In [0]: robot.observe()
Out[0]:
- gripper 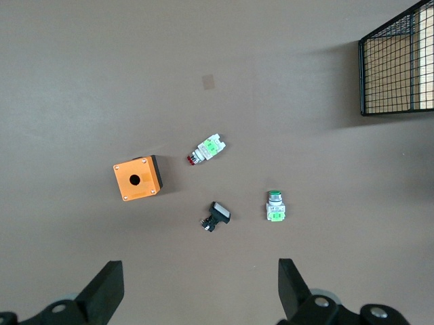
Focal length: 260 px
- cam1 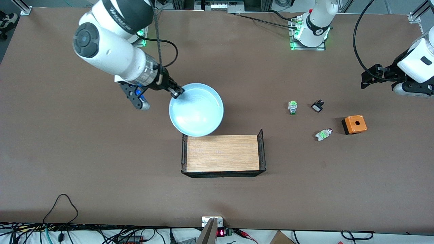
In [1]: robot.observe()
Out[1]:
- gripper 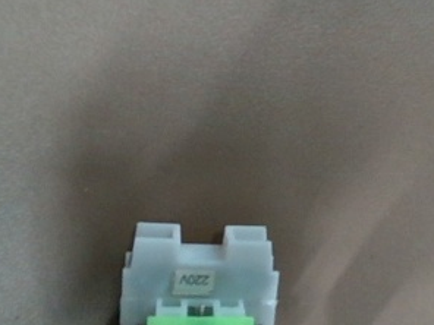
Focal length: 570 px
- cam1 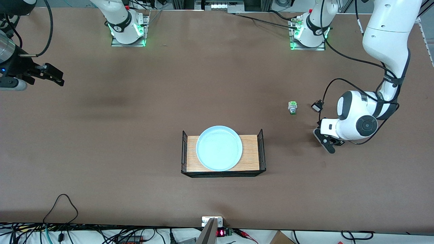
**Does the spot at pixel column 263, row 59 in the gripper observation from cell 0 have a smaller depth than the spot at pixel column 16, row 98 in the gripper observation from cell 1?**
No.

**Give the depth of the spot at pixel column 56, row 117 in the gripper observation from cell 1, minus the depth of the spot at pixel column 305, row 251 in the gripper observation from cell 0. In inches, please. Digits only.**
-18.5

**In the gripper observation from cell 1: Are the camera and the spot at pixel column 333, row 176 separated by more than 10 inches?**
No.

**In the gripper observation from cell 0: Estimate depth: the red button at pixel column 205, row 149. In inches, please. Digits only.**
21.6

